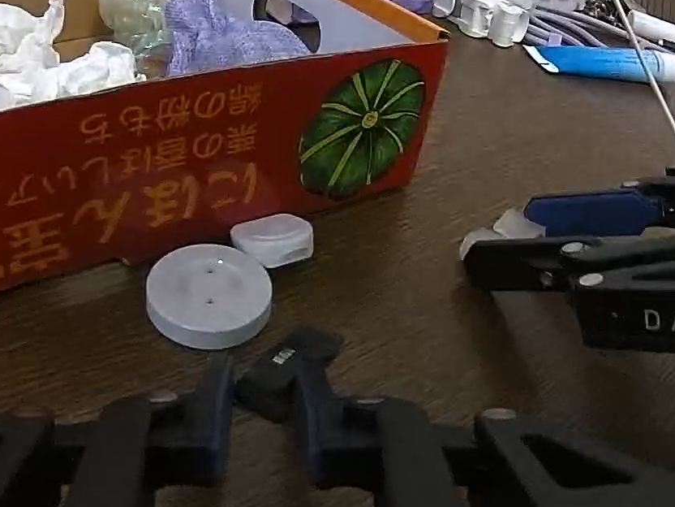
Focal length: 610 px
Question: If I flick the red cardboard box seen at (75, 175) sideways toward whichever left-or-right border of the image is closest, does it go right or left?
Answer: Left

Question: If the image is split into two equal columns numbered 0 and 1 from the left, which holds the grey round disc, column 0 or column 1?
Answer: Column 0

